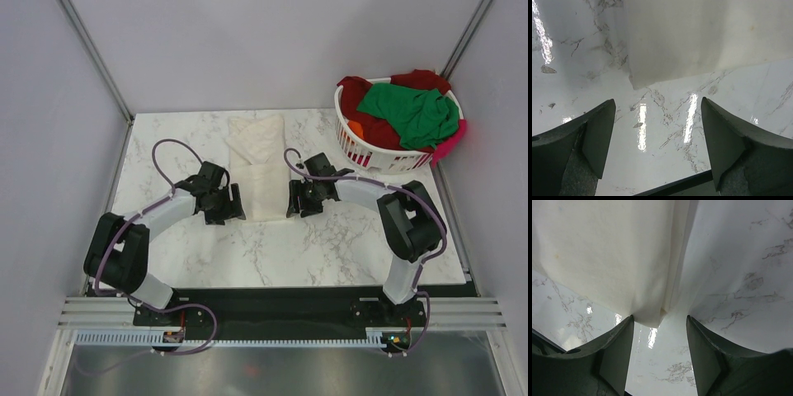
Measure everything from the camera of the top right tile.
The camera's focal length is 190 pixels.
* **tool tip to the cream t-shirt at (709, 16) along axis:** 6.8 cm.
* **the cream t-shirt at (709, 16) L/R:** Right.
